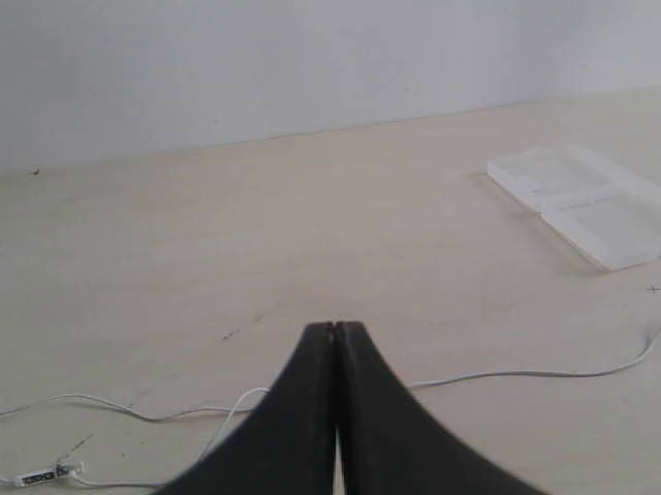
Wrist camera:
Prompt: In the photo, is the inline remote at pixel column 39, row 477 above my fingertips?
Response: No.

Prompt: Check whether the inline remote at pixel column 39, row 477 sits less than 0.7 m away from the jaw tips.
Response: Yes.

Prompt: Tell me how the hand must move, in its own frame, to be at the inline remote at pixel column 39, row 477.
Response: Left by 0.170 m, down by 0.172 m, forward by 0.127 m.

